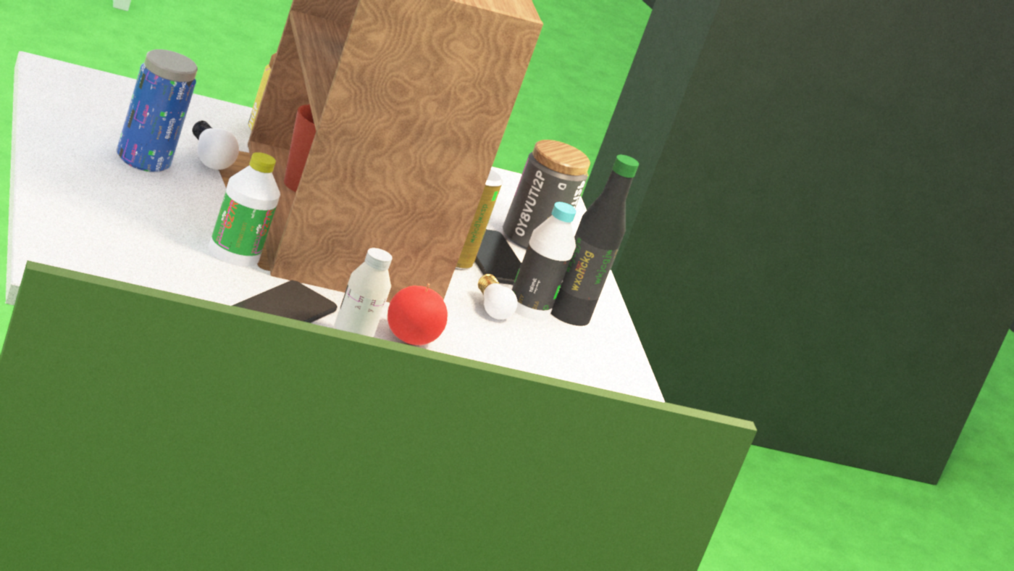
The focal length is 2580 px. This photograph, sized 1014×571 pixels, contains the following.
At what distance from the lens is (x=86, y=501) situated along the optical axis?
2.889 meters

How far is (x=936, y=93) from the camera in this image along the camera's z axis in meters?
5.032

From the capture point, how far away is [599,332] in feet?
11.097

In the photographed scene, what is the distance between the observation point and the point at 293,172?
11.238 feet

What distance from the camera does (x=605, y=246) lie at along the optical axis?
3.327 meters

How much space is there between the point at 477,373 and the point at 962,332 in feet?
8.519

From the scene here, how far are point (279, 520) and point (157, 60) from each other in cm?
69.6

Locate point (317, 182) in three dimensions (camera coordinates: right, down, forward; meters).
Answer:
(-0.232, -0.125, 3.158)

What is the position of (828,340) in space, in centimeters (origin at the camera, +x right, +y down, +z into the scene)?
(65.5, 11.3, 525.8)

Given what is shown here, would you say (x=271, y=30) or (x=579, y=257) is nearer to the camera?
(x=579, y=257)

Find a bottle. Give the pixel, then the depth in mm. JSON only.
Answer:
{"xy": [366, 295], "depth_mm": 3073}

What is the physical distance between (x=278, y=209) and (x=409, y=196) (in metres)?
0.255

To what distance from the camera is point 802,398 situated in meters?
5.313

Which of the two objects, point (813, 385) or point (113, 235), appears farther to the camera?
point (813, 385)

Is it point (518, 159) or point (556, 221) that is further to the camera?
point (518, 159)

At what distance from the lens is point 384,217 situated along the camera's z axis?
3.196m

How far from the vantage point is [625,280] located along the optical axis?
16.798 ft

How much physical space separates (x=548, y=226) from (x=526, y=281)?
0.079 metres
